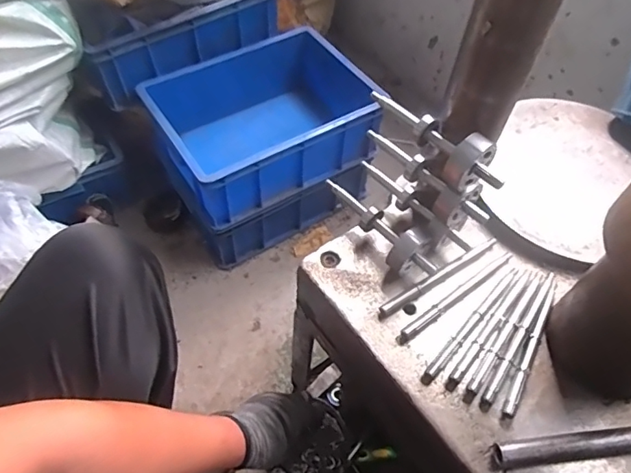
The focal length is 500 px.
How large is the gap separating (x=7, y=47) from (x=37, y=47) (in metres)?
0.042

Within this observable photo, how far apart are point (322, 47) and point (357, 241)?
65.3 centimetres

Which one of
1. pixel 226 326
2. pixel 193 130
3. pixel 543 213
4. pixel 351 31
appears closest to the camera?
pixel 543 213

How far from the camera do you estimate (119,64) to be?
91.0 cm

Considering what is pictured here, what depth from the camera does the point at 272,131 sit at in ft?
3.640

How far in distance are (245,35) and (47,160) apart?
17.72 inches

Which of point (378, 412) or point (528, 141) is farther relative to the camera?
point (378, 412)

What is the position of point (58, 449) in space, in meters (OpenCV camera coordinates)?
(-0.197, 0.164, 0.384)

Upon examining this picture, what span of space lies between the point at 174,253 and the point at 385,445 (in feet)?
1.853

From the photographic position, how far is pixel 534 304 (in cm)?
51.7

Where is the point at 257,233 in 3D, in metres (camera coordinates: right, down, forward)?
(-0.120, -0.006, 1.028)

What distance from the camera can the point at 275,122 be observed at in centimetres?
111.4

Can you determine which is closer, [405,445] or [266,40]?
[405,445]

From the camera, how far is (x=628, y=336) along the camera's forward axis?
0.425 m

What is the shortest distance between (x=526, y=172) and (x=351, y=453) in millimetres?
514

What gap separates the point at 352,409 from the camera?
879 millimetres

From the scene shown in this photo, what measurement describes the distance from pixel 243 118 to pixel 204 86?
0.117 metres

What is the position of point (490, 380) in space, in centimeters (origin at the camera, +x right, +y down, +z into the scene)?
(16.8, 13.8, 48.0)

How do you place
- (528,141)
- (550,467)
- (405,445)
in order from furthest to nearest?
1. (405,445)
2. (528,141)
3. (550,467)

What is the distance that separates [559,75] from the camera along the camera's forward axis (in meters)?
1.027

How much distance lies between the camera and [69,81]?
905 mm

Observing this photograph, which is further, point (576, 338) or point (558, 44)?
point (558, 44)

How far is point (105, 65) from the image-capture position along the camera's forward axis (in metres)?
0.898
